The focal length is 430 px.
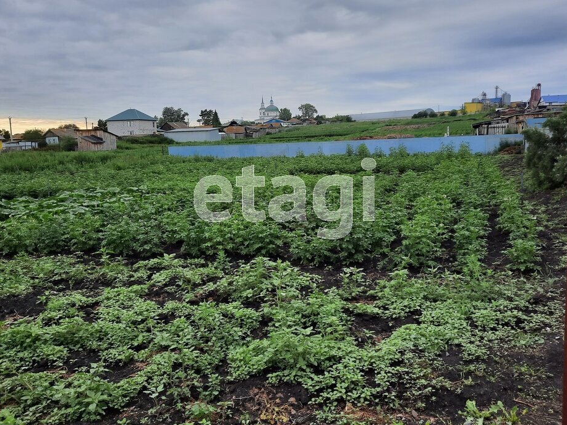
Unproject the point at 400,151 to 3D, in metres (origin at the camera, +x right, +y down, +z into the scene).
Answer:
(5.55, -2.89, 20.24)

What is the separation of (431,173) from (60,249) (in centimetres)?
1095

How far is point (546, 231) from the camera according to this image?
722cm

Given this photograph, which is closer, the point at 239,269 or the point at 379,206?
the point at 239,269

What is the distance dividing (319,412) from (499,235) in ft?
18.6

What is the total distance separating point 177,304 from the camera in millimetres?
4862

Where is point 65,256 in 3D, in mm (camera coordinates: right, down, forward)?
(-3621, 725, 7120)

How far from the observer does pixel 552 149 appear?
415 inches

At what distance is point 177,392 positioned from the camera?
11.0 feet

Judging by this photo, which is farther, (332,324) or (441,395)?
(332,324)

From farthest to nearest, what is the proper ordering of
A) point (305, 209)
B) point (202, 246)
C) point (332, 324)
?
point (305, 209) → point (202, 246) → point (332, 324)

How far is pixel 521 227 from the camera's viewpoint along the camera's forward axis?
22.8ft

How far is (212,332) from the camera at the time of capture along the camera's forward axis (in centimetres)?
421

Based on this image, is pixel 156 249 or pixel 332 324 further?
pixel 156 249

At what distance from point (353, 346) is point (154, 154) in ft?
80.4

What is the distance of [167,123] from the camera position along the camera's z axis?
6143 cm

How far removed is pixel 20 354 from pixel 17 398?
748 millimetres

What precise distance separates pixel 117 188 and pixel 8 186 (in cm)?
380

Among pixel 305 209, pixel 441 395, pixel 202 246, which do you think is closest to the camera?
pixel 441 395

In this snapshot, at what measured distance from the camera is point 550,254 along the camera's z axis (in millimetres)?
6105

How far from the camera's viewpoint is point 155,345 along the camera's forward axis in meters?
4.09

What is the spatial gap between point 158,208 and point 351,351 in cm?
647

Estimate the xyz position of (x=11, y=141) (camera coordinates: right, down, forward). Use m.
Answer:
(-35.25, -9.26, 55.49)
